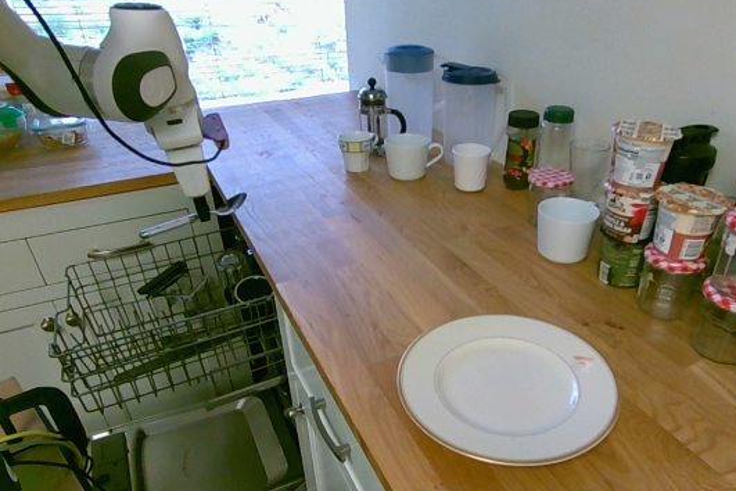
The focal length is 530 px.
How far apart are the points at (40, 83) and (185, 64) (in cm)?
18.2
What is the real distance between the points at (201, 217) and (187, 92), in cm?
22.8
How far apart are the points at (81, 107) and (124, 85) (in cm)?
7.7
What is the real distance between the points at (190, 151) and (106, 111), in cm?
12.2
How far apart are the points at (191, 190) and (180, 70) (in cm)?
17.1
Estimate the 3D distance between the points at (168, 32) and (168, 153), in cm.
16.3
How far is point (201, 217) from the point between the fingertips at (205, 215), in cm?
1.2
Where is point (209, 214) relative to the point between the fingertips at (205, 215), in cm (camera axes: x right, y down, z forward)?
1.1, -0.1, -0.8
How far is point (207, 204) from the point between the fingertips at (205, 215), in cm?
3.3
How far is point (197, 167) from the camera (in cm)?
79.8
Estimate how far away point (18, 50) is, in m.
0.646
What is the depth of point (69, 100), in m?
0.688
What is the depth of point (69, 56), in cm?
67.4
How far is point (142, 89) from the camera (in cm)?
68.7
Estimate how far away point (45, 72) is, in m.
0.677
